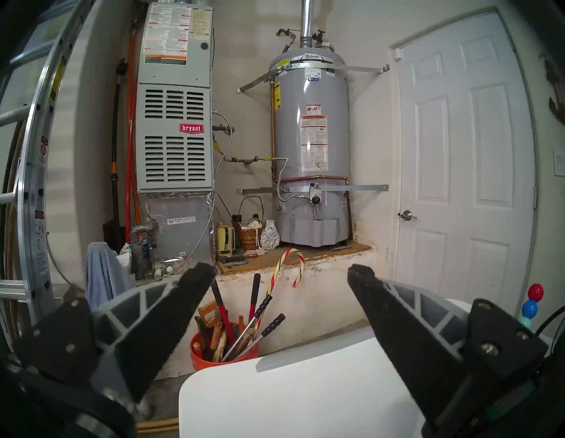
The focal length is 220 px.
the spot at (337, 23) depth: 1.71 m
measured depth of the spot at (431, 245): 1.24 m
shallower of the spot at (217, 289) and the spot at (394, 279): The spot at (217, 289)
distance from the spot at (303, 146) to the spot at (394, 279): 1.15 m
